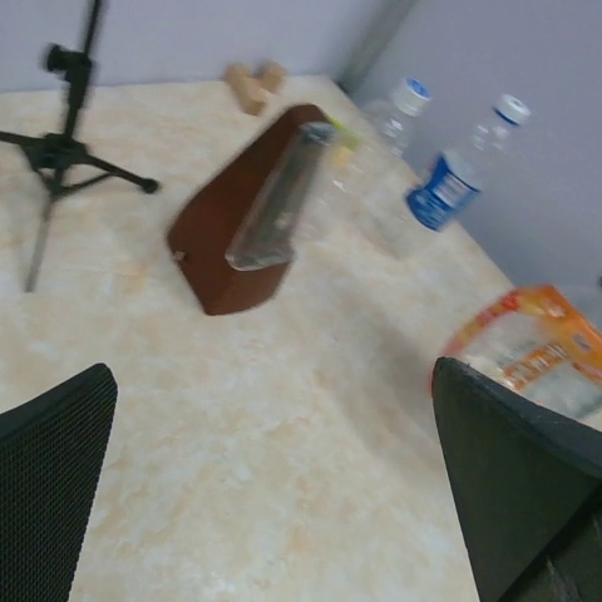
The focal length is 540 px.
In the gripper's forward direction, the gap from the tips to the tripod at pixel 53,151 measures 0.309 metres.
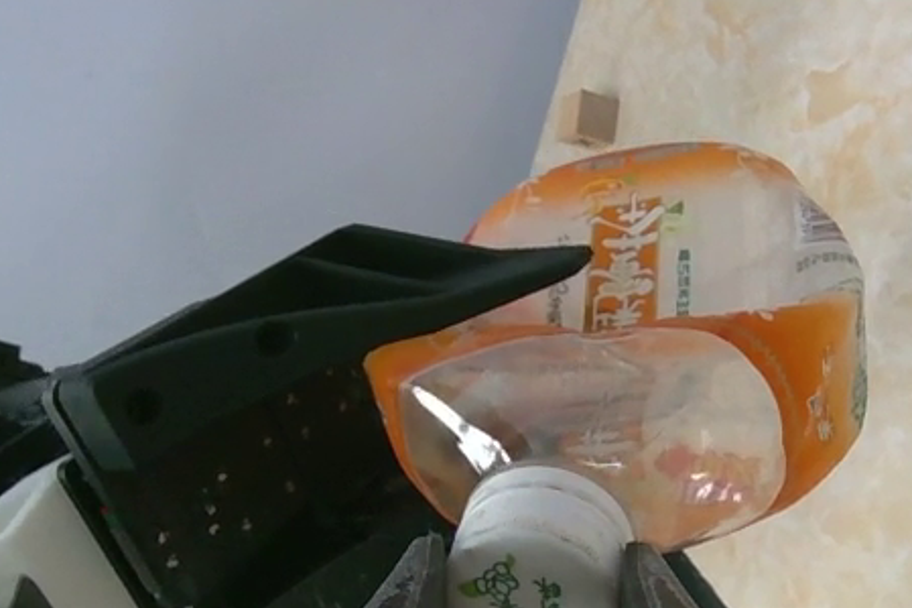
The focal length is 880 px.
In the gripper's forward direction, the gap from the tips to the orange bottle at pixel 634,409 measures 0.038 metres.
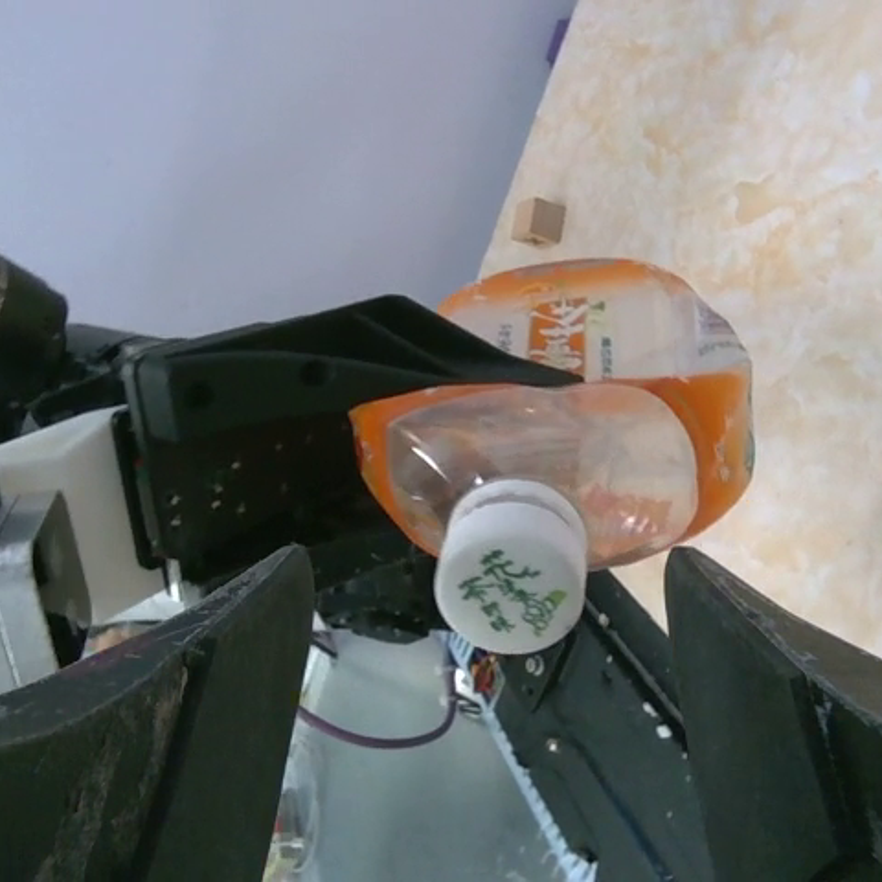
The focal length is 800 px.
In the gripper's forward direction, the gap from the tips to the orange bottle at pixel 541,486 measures 0.024 metres.
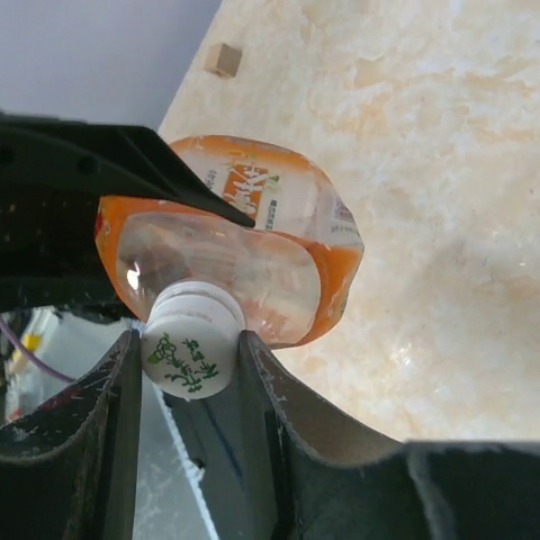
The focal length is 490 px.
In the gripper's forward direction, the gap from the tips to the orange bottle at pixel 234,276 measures 0.033 metres.
